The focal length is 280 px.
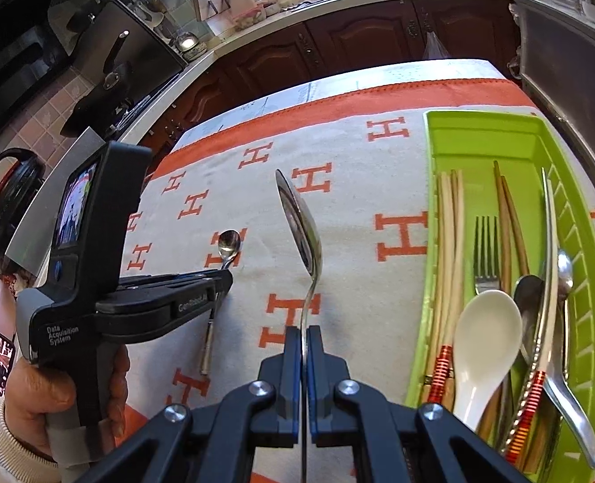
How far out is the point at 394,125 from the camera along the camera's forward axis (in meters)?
0.275

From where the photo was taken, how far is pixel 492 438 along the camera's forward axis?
0.092 meters

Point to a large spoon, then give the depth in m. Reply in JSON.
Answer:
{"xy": [301, 227], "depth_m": 0.142}

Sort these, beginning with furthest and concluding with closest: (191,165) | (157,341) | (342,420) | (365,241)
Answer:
1. (191,165)
2. (157,341)
3. (365,241)
4. (342,420)

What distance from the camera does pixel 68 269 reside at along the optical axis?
0.094 metres

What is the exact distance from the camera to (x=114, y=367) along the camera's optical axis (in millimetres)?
123

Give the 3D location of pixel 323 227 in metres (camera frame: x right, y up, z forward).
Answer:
(0.023, 0.012, 0.234)

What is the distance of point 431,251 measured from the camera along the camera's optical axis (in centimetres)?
13.1

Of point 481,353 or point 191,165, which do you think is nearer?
point 481,353

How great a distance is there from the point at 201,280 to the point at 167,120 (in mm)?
669

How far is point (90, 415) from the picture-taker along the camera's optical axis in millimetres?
95

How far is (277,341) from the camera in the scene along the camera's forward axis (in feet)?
0.631

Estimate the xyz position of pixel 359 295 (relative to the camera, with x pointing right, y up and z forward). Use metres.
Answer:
(0.043, -0.038, 0.186)

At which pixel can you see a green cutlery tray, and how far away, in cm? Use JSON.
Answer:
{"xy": [429, 268], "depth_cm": 12.7}

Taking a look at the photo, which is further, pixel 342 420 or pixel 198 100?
pixel 198 100

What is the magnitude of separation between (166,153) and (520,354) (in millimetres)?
778

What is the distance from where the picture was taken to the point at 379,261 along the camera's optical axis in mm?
194

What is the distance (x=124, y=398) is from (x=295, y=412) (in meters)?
0.132

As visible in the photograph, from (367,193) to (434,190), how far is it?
0.275 feet
